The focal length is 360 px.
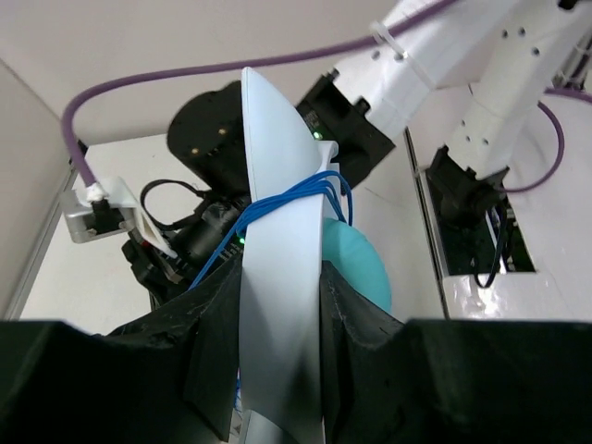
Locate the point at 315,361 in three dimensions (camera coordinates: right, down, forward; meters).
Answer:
(0.006, 0.044, 0.117)

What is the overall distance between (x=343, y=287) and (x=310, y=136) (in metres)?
0.065

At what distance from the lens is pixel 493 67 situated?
0.347 meters

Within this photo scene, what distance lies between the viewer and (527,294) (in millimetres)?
487

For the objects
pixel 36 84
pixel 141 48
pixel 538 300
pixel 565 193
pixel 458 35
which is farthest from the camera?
pixel 36 84

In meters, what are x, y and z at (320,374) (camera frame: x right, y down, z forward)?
(0.008, 0.048, 0.117)

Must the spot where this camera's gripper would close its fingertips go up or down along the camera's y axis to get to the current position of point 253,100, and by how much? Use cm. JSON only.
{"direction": "up", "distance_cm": 6.2}

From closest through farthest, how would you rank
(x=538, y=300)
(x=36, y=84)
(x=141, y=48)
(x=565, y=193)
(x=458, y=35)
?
(x=458, y=35) → (x=538, y=300) → (x=565, y=193) → (x=141, y=48) → (x=36, y=84)

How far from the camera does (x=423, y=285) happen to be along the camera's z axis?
1.721 feet

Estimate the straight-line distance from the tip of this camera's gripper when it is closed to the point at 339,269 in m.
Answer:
0.029

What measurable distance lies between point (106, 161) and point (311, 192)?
79.8 cm

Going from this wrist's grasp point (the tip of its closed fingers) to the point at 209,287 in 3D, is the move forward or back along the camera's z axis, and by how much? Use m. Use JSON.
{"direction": "back", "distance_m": 0.041}

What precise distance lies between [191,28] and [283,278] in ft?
2.074

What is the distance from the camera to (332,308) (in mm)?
94

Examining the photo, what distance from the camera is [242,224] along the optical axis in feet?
0.459

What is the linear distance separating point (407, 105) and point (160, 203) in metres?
0.550

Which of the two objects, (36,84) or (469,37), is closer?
(469,37)

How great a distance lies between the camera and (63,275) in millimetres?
654

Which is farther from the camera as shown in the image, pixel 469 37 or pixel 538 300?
pixel 538 300

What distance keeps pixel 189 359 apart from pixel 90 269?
68.0 centimetres

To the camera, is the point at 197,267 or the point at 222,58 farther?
the point at 222,58

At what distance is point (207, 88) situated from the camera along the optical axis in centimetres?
72.5

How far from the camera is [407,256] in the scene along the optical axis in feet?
1.813

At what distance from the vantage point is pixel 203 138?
23.6cm

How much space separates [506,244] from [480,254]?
4.5 centimetres

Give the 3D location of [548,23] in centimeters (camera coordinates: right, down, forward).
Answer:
(20.5, -16.4, 29.2)

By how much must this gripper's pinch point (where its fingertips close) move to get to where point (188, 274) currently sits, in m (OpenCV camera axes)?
(-0.074, 0.020, 0.121)
